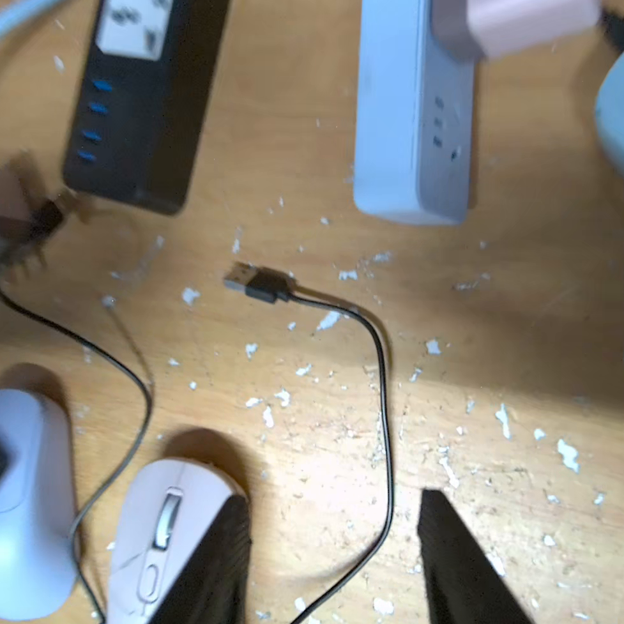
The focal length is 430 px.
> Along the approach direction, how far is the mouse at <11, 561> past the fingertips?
about 6.0 centimeters
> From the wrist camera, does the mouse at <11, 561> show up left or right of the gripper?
left
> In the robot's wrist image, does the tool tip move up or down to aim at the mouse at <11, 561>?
down
